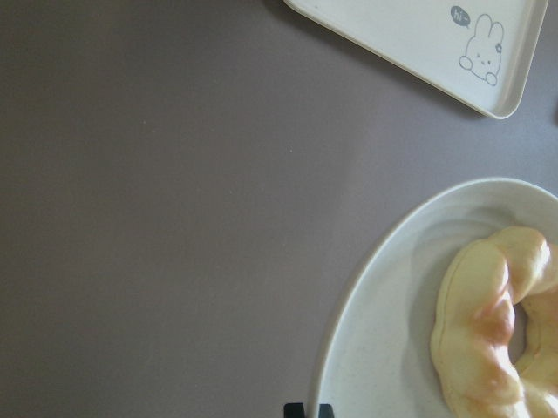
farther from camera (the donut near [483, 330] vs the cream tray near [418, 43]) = The cream tray
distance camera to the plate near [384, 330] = 18 centimeters
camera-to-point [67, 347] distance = 27 centimeters
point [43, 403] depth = 27 centimeters
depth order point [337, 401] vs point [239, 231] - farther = Point [239, 231]
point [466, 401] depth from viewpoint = 19 centimeters
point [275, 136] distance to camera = 32 centimeters
